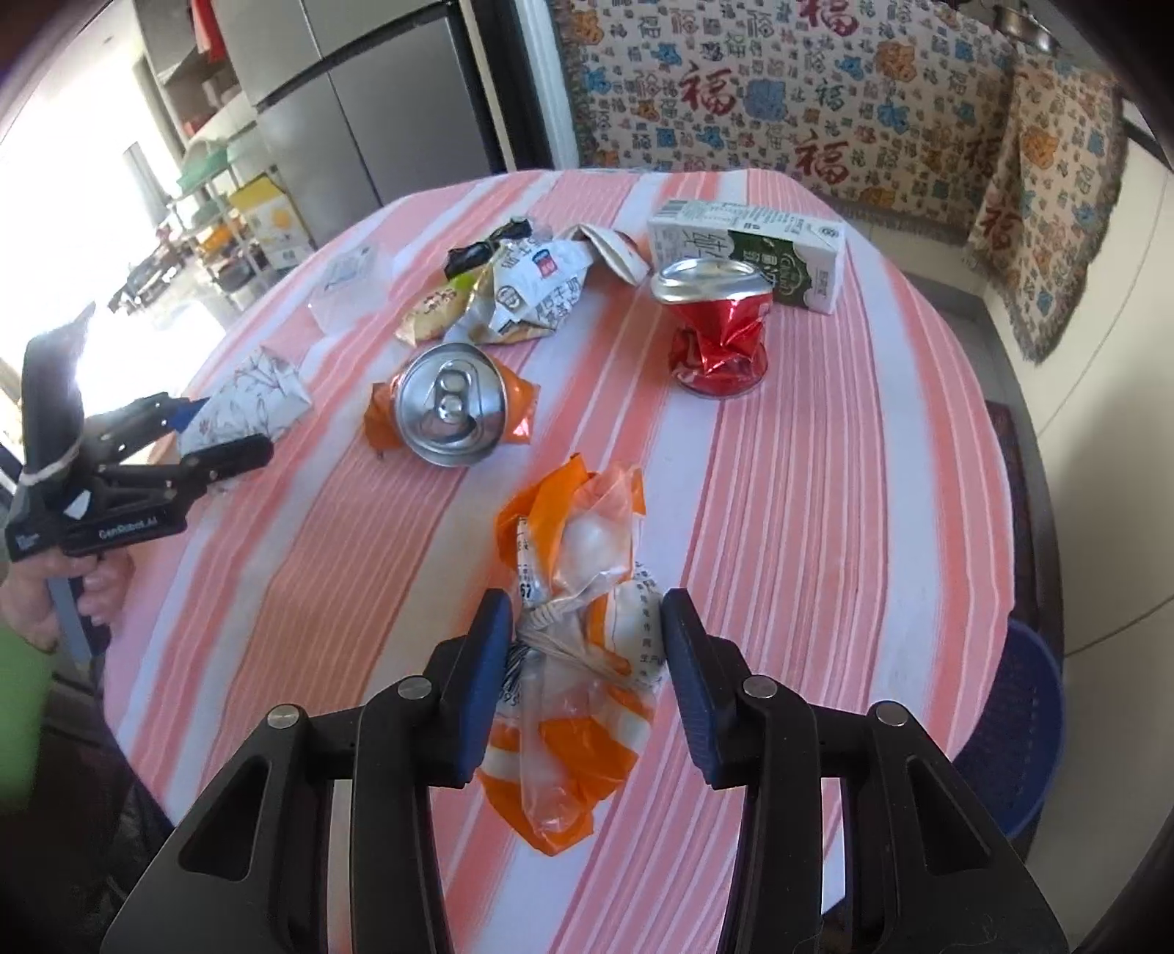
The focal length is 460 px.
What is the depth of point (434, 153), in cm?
86.4
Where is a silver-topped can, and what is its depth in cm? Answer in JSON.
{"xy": [450, 395], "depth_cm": 18.0}
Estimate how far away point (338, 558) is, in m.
0.19
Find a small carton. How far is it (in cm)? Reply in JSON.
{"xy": [797, 249], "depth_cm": 19.6}
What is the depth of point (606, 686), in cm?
10.5
